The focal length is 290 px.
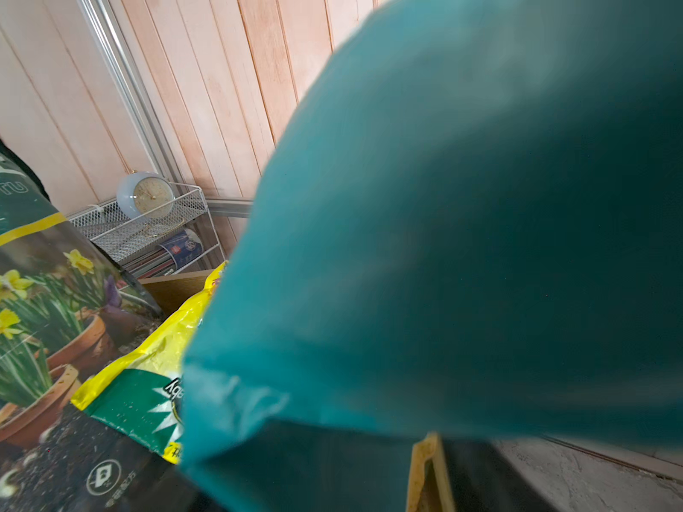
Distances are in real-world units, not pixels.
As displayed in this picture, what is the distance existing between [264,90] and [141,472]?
19.25 inches

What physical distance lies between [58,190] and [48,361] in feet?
1.555

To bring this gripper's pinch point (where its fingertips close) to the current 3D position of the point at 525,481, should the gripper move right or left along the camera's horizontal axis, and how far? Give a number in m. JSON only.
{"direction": "right", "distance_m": 0.033}

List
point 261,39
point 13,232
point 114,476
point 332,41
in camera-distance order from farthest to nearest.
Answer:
point 261,39 > point 332,41 > point 13,232 > point 114,476

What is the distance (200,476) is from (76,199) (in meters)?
0.658

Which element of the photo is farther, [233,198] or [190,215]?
[233,198]

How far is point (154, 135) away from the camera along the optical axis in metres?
0.600

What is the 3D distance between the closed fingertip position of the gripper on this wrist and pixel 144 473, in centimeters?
15.8

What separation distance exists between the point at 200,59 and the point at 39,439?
53.9cm

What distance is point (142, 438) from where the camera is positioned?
0.175m

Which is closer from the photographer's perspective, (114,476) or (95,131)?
(114,476)

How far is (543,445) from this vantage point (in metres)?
0.463

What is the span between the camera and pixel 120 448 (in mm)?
176

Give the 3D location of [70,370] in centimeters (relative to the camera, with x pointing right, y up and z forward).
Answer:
(-17.0, -6.7, 18.4)

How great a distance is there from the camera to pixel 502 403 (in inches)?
3.80

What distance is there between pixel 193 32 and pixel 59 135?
0.924 feet

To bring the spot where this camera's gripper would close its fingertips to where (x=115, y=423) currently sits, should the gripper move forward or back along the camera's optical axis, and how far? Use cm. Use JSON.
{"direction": "forward", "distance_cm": 8.3}

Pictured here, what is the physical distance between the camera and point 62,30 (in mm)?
481

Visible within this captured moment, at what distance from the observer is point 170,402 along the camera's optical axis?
0.187m

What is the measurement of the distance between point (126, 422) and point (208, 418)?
0.155 m

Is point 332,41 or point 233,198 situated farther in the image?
point 233,198

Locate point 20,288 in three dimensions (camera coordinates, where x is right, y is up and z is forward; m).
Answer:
(-0.205, -0.019, 0.187)

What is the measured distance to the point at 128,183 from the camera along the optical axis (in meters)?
0.487

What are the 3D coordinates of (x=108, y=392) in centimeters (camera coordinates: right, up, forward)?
(-14.9, -8.1, 18.7)

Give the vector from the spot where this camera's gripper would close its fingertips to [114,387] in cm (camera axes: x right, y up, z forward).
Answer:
(-15.0, -3.0, 9.4)

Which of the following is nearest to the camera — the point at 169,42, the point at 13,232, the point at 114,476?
the point at 114,476

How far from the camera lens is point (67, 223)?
0.772 feet
